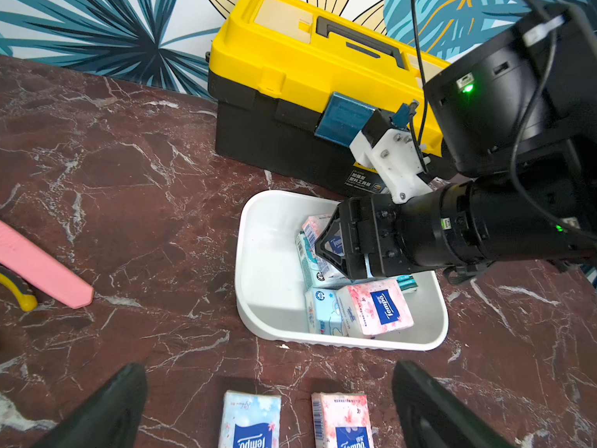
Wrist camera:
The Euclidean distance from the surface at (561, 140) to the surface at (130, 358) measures 34.6 cm.
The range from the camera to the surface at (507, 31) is 14.6 cm.
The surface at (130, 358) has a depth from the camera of 23.5 cm.
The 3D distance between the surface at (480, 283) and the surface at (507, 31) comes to 41.5 cm.
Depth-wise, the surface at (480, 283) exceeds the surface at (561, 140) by 31.8 cm.
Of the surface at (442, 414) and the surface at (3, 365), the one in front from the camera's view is the surface at (442, 414).
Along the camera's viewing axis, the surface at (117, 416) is 7.2 cm out.
